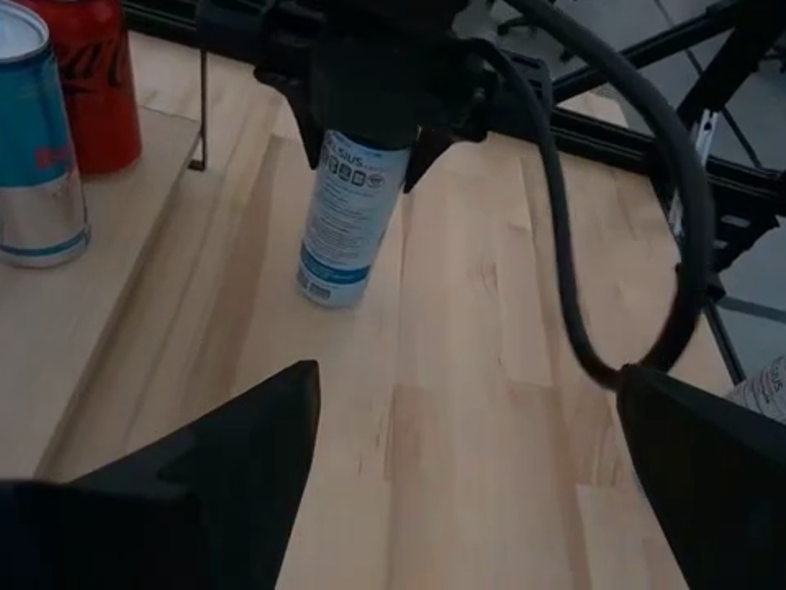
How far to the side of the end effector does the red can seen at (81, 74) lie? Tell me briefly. For the red can seen at (81, 74): 21.8 centimeters left.
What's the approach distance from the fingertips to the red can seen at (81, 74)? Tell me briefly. Still 23.5 centimeters.
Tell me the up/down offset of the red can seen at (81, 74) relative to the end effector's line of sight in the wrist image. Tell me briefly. Nudge it 7.5 centimeters up.
